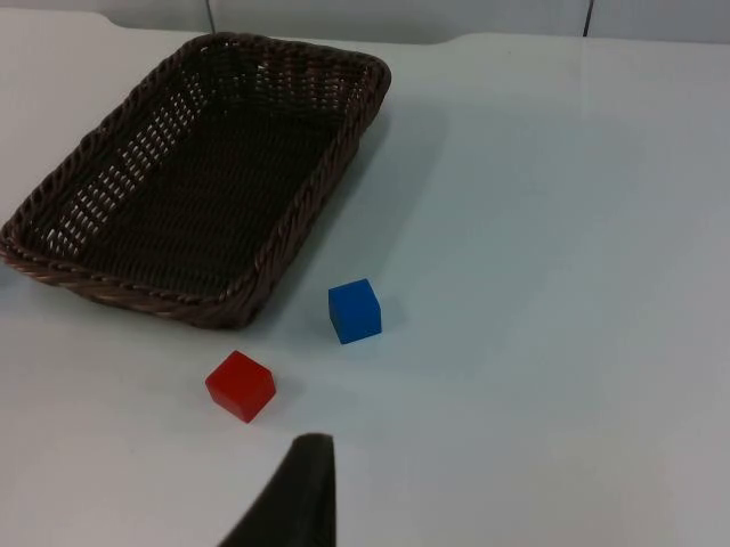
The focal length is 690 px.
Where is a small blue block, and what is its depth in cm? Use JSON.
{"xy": [355, 309], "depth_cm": 46.3}
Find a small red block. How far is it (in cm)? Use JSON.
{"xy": [242, 385], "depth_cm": 43.1}
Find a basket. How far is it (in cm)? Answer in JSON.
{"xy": [193, 181], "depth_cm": 58.2}
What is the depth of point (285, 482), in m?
0.096
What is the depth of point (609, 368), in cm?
45.9
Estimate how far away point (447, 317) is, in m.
0.492
